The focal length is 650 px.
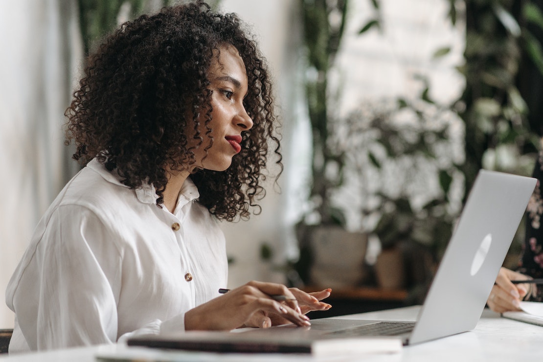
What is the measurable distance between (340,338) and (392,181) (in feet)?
8.54

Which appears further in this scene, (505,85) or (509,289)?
(505,85)

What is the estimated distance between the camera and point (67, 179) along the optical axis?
242cm

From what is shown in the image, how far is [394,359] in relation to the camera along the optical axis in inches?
34.6

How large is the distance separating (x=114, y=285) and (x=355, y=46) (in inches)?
117

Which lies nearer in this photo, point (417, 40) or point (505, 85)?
point (505, 85)

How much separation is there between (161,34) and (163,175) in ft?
1.09

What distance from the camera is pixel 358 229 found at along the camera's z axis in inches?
139

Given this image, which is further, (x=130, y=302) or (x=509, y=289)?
(x=509, y=289)

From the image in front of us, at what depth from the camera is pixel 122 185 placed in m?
1.34

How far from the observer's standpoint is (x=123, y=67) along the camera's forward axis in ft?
4.77

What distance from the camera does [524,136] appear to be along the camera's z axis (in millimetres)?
2986

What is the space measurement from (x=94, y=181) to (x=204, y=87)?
32 centimetres

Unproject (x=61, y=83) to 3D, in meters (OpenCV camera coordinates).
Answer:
(-0.77, -0.35, 2.37)

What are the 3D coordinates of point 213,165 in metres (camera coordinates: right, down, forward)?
(-0.14, -0.04, 1.50)

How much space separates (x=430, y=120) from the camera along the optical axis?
331 cm

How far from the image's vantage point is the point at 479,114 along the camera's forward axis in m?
2.97

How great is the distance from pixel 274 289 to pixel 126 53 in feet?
2.35

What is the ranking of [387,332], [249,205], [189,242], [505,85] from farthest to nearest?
[505,85], [249,205], [189,242], [387,332]

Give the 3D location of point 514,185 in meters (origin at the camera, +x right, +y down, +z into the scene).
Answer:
(0.41, 0.01, 1.10)

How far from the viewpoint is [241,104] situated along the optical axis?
1.52m

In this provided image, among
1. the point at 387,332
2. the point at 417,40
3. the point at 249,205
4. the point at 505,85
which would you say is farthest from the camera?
the point at 417,40

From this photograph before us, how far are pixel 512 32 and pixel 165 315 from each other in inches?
95.4
